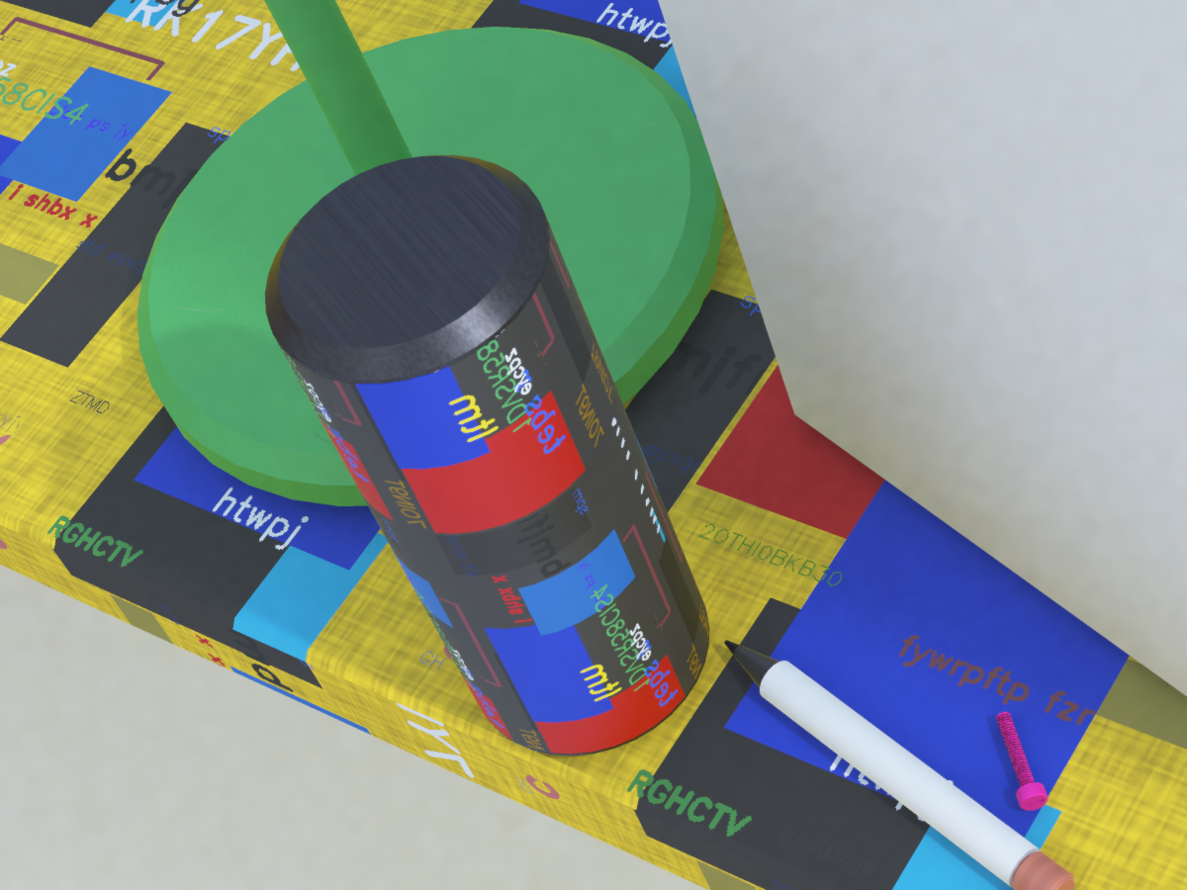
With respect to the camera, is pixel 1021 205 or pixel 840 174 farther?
pixel 840 174

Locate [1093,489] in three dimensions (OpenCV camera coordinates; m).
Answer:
(0.093, 0.008, 0.488)

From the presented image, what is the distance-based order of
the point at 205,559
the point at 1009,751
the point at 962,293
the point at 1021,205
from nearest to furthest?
the point at 1021,205, the point at 962,293, the point at 1009,751, the point at 205,559

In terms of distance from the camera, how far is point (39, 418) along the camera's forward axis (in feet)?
2.154

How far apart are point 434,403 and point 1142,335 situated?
0.121 m

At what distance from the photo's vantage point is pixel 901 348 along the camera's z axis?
515 mm

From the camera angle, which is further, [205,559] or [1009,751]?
[205,559]

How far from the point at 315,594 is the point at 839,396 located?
13.0 cm

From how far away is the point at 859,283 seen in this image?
50.9 cm

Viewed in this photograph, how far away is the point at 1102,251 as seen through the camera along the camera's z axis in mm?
422

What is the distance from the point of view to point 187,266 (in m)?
0.650

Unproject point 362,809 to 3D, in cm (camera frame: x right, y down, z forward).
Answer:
(-13.1, 20.6, 148.6)

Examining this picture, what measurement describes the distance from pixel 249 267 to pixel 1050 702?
0.755 ft

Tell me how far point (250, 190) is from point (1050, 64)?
1.011 ft

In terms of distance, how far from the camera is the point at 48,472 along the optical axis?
0.644m

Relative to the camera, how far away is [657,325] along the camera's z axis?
0.601 m

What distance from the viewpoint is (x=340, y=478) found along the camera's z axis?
599mm
